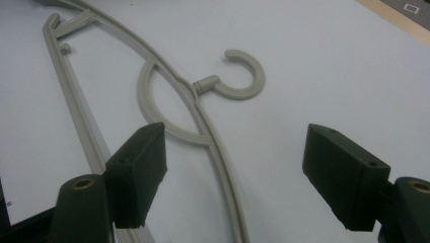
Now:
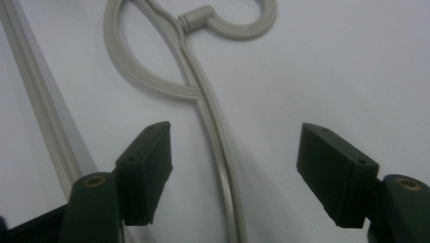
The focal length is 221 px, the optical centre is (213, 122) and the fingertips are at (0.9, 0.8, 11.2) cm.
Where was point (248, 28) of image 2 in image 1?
[245, 91]
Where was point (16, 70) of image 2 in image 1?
[71, 119]
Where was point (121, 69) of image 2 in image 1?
[150, 120]
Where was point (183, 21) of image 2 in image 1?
[196, 86]
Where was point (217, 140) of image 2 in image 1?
[225, 175]
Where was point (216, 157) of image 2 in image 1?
[225, 189]
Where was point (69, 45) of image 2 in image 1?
[110, 101]
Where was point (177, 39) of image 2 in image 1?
[193, 99]
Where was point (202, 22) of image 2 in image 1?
[210, 87]
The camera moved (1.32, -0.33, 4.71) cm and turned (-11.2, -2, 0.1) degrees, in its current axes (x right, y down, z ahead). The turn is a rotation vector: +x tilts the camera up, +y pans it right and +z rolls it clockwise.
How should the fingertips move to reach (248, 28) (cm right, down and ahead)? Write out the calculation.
Match in image 1: (245, 91)
Lens distortion: small
Corrected for the turn = (245, 91) rotated by (11.2, 2, -0.1) degrees = (255, 45)
Shift in y = 45 - 28 = 17 px
Pixels from centre = 45 - 122 = -77 px
Depth = (focal length × move down - pixels from centre × move ahead) / shift = (221 × (-0.33) - (-77) × 4.71) / 17 = (-72.93 - (-362.67)) / 17 = 289.74 / 17 = 17.0 cm
Right of the camera = (x - centre x) × depth / focal length = (248 - 213) × 17.0 / 221 = 2.7 cm
Down from the camera = (y - centre y) × depth / focal length = (28 - 122) × 17.0 / 221 = -7.2 cm
From the fingertips = (right, down, depth) - fingertips = (2.7, -7.2, 17.0) - (0.9, 0.8, 11.2) = (1.8, -8.0, 5.8) cm
Between the fingers? no
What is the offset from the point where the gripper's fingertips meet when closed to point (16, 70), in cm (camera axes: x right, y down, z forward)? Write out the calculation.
Match in image 1: (71, 119)
Lens distortion: small
Corrected for the turn = (71, 119) rotated by (11.2, 2, -0.1) degrees = (79, 76)
Shift in x = 79 - 16 = 63 px
Pixels from centre = 79 - 213 = -134 px
Depth = (focal length × move right - pixels from centre × move ahead) / shift = (221 × 1.32 - (-134) × 4.71) / 63 = (291.72 - (-631.14)) / 63 = 922.86 / 63 = 14.6 cm
Right of the camera ≈ -13.2 cm
Down from the camera ≈ -3.5 cm
From the fingertips = (right, down, depth) - fingertips = (-13.2, -3.5, 14.6) - (0.9, 0.8, 11.2) = (-14.1, -4.3, 3.4) cm
Between the fingers? no
